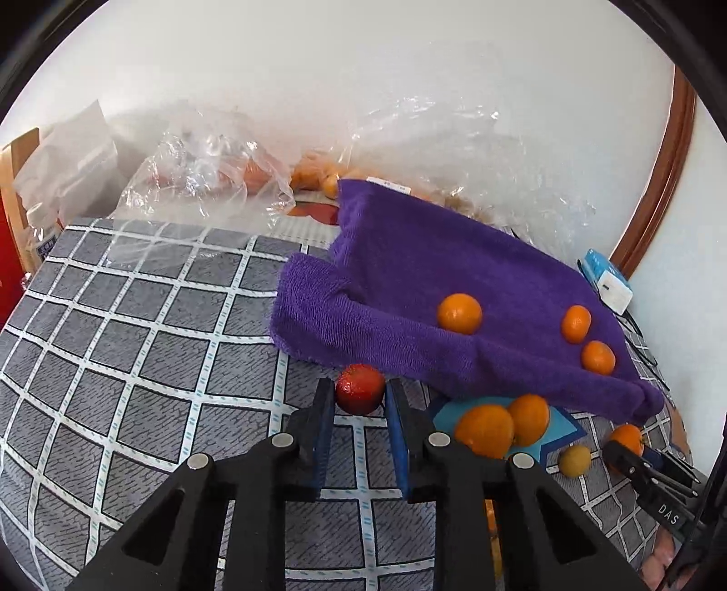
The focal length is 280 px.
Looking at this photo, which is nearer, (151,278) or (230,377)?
(230,377)

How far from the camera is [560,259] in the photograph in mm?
389

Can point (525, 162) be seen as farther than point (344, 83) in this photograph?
Yes

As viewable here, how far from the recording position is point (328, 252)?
222mm

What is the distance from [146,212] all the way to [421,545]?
0.308 meters

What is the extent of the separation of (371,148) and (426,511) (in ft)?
1.252

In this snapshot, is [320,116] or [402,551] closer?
[402,551]

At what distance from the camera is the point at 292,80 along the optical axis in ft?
0.965

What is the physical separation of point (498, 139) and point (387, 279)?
1.113 feet

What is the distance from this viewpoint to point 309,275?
0.142 metres

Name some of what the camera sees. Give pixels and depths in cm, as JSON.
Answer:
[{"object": "purple towel", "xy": [436, 273], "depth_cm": 24.9}, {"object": "small red fruit", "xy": [360, 389], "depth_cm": 10.6}]

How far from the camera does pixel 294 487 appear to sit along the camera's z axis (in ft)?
0.202

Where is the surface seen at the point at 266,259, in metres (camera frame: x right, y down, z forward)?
(-0.070, -0.041, 0.200)

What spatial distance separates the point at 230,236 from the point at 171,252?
0.051m

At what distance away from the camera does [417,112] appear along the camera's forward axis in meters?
0.288

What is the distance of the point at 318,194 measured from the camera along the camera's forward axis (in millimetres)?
337

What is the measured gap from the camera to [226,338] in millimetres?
148

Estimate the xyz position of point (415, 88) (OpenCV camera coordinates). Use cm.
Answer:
(8.4, -33.2, 30.6)
